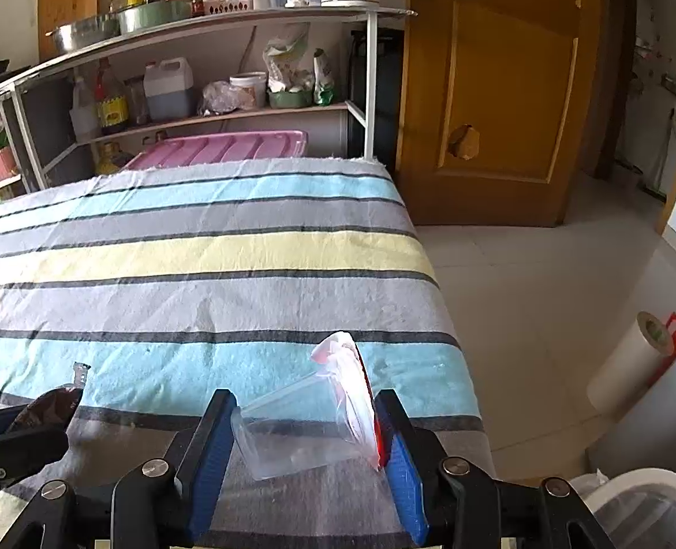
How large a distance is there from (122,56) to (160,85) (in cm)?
21.9

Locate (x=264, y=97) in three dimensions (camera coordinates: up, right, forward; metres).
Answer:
(0.598, -0.230, 1.067)

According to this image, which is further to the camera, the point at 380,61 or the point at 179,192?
the point at 380,61

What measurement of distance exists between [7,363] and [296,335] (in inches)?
7.57

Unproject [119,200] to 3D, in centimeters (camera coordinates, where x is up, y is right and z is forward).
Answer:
(8.2, -21.8, 30.8)

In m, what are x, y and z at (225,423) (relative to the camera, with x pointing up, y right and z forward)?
(-0.045, -0.034, 0.097)

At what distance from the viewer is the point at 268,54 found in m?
0.893

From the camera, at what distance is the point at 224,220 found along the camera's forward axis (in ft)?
0.890

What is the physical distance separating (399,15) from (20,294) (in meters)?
0.940

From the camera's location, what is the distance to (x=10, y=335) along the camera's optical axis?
166 millimetres

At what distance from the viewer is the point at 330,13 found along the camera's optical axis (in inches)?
28.73

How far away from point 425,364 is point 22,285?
305 mm

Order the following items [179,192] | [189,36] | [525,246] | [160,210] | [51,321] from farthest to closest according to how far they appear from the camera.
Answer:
[525,246] → [189,36] → [179,192] → [160,210] → [51,321]

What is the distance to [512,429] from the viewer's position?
664 mm

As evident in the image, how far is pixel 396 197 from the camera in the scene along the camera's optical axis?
314 mm

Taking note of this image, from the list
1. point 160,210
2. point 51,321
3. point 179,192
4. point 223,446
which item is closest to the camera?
point 223,446

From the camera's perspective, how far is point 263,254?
23.6 centimetres

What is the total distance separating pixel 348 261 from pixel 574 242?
1475mm

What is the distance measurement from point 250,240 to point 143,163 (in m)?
0.866

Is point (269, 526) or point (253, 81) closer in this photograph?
point (269, 526)

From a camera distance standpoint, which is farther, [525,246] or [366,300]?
[525,246]

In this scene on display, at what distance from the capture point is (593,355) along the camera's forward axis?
824 mm

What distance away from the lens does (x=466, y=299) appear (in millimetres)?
972
